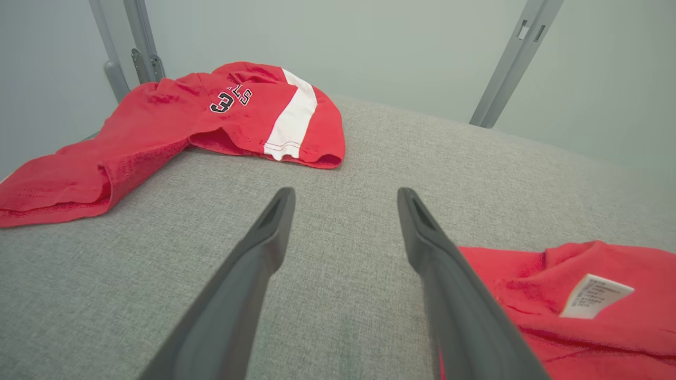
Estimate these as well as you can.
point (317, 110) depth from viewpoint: 31 centimetres.
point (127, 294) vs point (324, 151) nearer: Point (127, 294).
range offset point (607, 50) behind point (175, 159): 29 centimetres.
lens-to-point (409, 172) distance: 27 centimetres.
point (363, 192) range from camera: 24 centimetres.
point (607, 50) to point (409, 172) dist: 65 centimetres.
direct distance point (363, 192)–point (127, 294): 19 centimetres.
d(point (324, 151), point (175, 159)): 14 centimetres.
